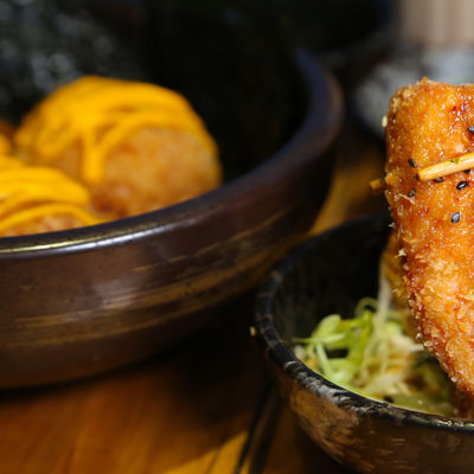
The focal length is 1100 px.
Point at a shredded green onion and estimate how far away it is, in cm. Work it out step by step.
Location: (377, 357)
Endpoints: (319, 325), (449, 396)
Span in the image = √((449 − 319)² + (396 − 325)²) = 148 px
Real span ≈ 4.2 cm
Depth = focal length × real span ÷ span in the image = 1100 × 4.2 ÷ 148 = 31.2 cm
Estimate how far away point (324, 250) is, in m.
0.325
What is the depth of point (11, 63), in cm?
43.2
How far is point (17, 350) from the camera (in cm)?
29.4
